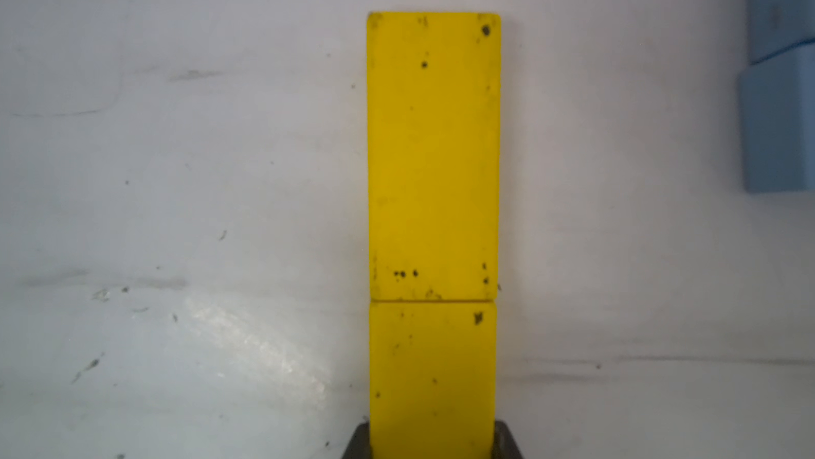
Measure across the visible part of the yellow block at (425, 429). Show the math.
Actual size: about 2.9 cm
Edges: (370, 429), (492, 429)
Apparent size = 492 - 370 = 122 px
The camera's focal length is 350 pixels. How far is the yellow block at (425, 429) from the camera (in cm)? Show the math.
Depth = focal length * actual size / apparent size = 350 * 2.9 / 122 = 8.3 cm
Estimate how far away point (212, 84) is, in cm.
8.8
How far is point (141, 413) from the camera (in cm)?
9.5
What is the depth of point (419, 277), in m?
0.079
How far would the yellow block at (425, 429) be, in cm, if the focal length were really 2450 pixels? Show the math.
Depth = focal length * actual size / apparent size = 2450 * 2.9 / 122 = 58.2 cm
